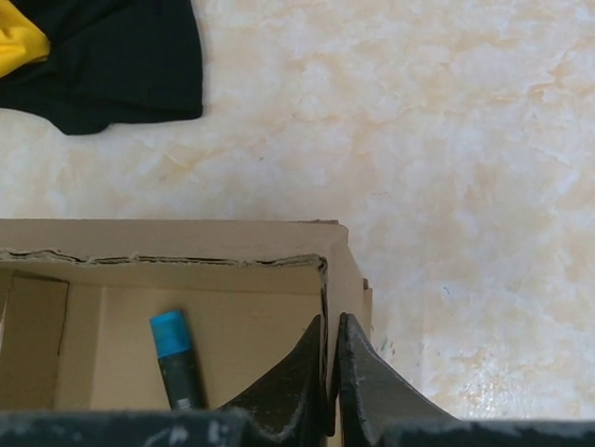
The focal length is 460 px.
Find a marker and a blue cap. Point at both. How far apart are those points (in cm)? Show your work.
Marker: pixel (182, 379), depth ≈ 35.1 cm
Blue cap: pixel (169, 325), depth ≈ 35.6 cm
Gap across the image ≈ 4.2 cm
Depth gap = 35.6 - 35.1 = 0.5 cm
Total distance = sqrt(gap across the image^2 + depth gap^2) = sqrt(4.2^2 + 0.5^2) = 4.2 cm
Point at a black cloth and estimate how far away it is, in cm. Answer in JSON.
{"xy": [119, 75], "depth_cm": 39.8}
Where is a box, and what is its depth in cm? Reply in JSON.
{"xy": [52, 286], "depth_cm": 35.8}
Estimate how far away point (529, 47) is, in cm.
38.9
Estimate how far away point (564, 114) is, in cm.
37.8
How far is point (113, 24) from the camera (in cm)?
40.3
